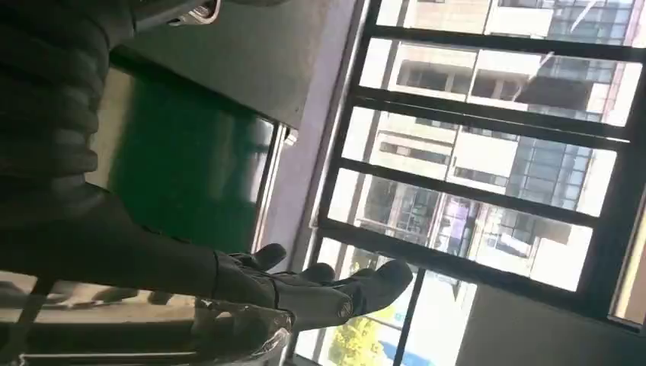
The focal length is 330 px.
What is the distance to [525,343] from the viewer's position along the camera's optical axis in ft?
5.953

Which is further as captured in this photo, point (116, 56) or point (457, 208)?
point (457, 208)

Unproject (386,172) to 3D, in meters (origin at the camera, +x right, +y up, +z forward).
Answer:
(0.438, 0.088, 2.292)

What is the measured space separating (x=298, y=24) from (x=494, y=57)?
198.0 centimetres

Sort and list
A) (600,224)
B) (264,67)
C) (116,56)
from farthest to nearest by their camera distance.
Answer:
(600,224) → (264,67) → (116,56)

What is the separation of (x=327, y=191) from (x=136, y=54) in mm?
2095

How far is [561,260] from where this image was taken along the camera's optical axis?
1.925 meters

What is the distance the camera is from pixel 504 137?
6.803 feet

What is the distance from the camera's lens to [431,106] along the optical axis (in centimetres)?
221.9

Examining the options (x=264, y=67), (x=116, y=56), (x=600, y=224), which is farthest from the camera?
(x=600, y=224)

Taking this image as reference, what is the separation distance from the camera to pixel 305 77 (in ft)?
2.160

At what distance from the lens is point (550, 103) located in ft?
6.544

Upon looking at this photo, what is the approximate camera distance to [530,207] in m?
1.999

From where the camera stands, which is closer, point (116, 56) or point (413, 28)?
point (116, 56)

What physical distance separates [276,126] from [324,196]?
176.6cm

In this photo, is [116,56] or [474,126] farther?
[474,126]

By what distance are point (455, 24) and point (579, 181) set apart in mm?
1250

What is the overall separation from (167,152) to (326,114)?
5.952 feet

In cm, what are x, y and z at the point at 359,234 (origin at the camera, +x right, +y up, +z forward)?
(25.1, -34.6, 232.9)

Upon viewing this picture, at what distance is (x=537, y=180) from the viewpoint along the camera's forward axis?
78.63 inches

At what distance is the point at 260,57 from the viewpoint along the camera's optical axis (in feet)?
1.703

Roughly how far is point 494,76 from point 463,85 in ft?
0.626

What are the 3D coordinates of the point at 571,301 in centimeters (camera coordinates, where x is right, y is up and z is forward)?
(142.8, -66.9, 187.6)
